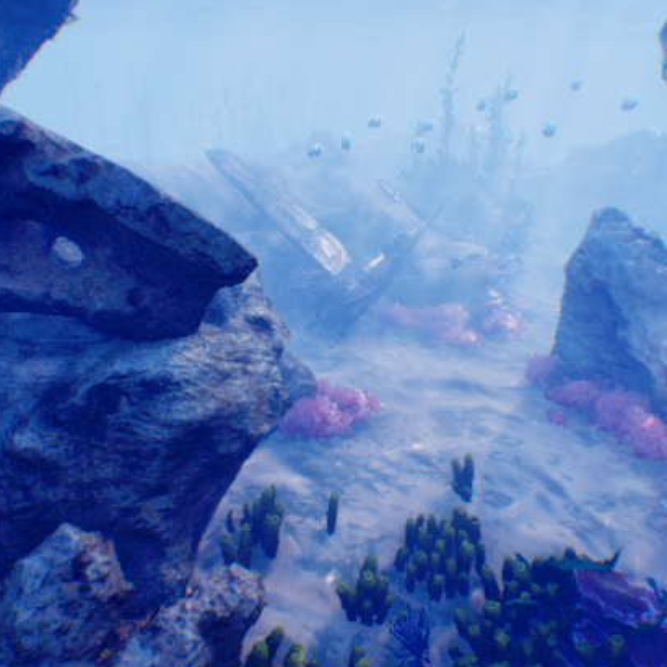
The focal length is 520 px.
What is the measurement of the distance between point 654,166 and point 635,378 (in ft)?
77.1

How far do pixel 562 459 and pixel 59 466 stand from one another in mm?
7507

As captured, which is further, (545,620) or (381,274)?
(381,274)

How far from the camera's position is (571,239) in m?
25.5

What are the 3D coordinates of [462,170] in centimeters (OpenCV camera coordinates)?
(707, -895, 2742)

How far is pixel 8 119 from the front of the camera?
4.25m

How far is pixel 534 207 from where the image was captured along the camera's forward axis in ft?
98.4

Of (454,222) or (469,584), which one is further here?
(454,222)

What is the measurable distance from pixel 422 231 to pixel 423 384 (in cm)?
1008

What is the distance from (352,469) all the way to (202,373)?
3.94 m

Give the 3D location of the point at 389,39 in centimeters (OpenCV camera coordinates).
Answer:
(635, -3296, 5571)

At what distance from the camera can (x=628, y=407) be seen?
30.1ft

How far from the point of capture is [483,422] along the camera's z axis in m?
9.87

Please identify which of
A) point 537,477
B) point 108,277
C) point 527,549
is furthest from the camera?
point 537,477

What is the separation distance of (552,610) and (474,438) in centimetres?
367

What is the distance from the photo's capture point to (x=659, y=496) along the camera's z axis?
7.96 m

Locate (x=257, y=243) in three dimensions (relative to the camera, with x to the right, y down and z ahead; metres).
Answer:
(-2.48, -3.07, 17.28)

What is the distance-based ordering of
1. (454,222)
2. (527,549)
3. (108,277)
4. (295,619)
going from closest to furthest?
(108,277)
(295,619)
(527,549)
(454,222)

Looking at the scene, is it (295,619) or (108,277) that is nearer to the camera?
(108,277)

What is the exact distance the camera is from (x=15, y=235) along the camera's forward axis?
18.0 ft

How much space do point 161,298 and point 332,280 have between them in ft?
32.3

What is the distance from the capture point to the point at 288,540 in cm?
709

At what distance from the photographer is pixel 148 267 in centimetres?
523
